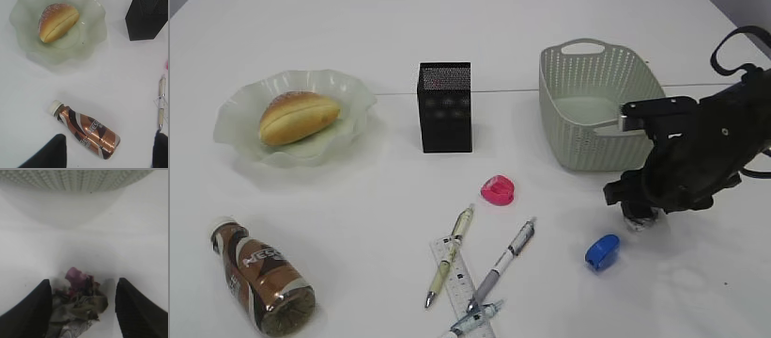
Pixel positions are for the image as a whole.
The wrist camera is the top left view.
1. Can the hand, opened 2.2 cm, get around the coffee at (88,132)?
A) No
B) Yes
A)
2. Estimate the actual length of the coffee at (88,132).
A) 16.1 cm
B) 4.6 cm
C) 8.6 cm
A)
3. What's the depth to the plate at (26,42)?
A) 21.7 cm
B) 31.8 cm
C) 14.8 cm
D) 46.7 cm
D)
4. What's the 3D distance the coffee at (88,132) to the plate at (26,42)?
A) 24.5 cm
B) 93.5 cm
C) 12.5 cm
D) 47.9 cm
A)
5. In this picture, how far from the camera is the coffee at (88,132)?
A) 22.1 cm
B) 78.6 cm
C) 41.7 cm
C)
